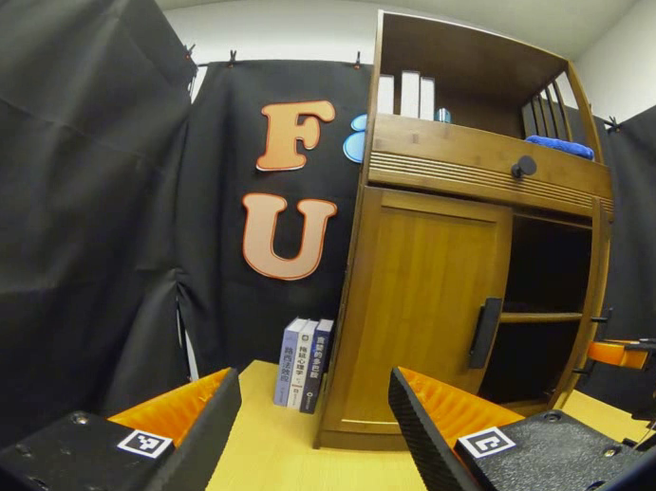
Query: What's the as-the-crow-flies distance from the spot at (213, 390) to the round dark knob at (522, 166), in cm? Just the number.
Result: 58.0
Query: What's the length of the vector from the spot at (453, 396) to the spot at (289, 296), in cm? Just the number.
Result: 98.7
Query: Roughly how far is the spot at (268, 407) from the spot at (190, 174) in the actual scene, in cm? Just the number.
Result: 92.0
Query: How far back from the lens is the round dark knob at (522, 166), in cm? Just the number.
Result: 45.7
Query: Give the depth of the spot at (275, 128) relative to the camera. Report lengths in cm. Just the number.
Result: 103.7
